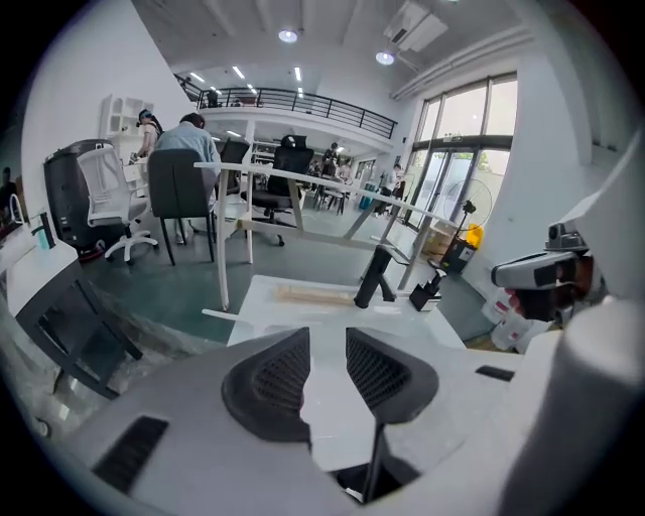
**Question:** I'd like the distance from the camera to point (446,281). Round it. Reply in plain English.
**Answer:** Roughly 1.8 m.

**Question:** Check whether point (435,186) lies at a greater depth than point (257,317).
**Answer:** yes

**Question:** Estimate the camera's range to point (329,375). Round it. Reply in plain English.
**Answer:** That's 0.2 m.

**Question:** please estimate depth for point (252,257)
Round it. Reply in plain English.
**Answer:** Roughly 1.2 m from the viewpoint.

